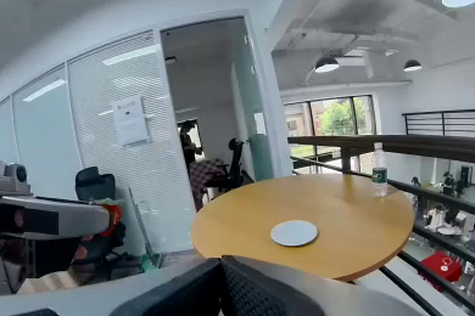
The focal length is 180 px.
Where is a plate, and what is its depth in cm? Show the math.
Location: (296, 235)
Edge pixels: (270, 233), (317, 233)
Apparent size = 317 - 270 = 47 px
Physical size ~ 15.3 cm
Distance = focal length * physical size / apparent size = 180 * 15.3 / 47 = 58.6 cm
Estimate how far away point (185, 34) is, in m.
3.20
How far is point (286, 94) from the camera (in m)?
4.52
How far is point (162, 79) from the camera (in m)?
1.66
